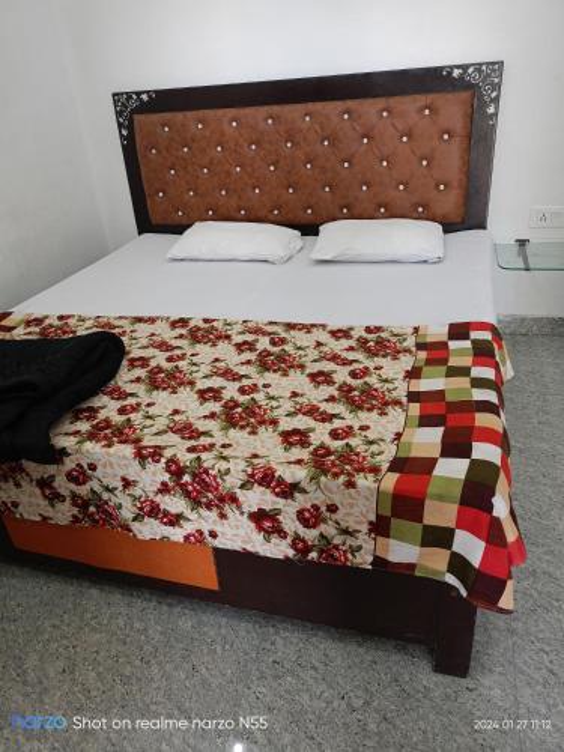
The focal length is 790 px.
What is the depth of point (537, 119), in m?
3.384
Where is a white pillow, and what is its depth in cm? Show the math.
Pixel: (238, 242)
Opposite edges: (170, 248), (303, 242)
Apparent size = sqrt((303 - 170)^2 + (248 - 242)^2) = 133 px
Physical size: about 59.8 cm
Distance = focal length * physical size / apparent size = 790 * 59.8 / 133 = 355.2 cm
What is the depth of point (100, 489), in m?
2.299
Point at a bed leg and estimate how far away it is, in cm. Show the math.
Pixel: (453, 633)
Opposite edges: (453, 588), (453, 676)
Apparent size = 676 - 588 = 88 px
Physical size: about 24.3 cm
Distance = focal length * physical size / apparent size = 790 * 24.3 / 88 = 218.1 cm
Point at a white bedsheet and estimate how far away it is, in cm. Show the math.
Pixel: (278, 285)
Opposite edges: (21, 307), (491, 285)
Apparent size = sqrt((491 - 21)^2 + (307 - 285)^2) = 471 px
Physical size: about 189.7 cm
Distance = focal length * physical size / apparent size = 790 * 189.7 / 471 = 318.2 cm
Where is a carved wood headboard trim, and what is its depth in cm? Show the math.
Pixel: (315, 149)
Opposite edges: (125, 158), (495, 134)
Apparent size = sqrt((495 - 125)^2 + (158 - 134)^2) = 371 px
Physical size: about 169.5 cm
Distance = focal length * physical size / apparent size = 790 * 169.5 / 371 = 360.9 cm
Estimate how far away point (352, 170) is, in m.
3.606
